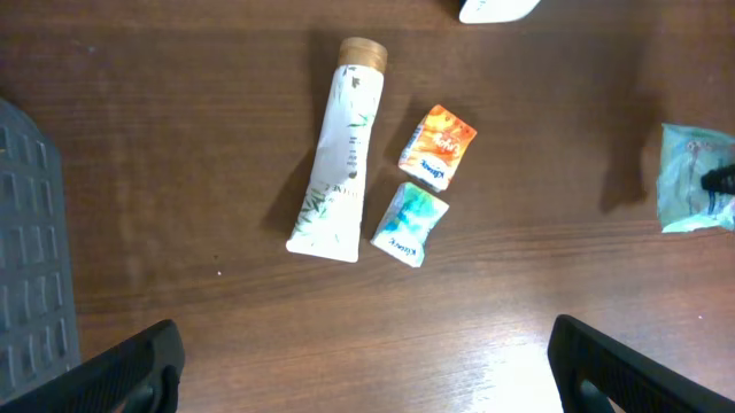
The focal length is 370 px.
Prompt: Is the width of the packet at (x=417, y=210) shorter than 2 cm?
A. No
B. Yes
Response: A. No

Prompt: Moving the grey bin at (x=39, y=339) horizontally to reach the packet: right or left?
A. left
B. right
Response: B. right

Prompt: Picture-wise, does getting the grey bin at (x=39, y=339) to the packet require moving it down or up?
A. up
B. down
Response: A. up

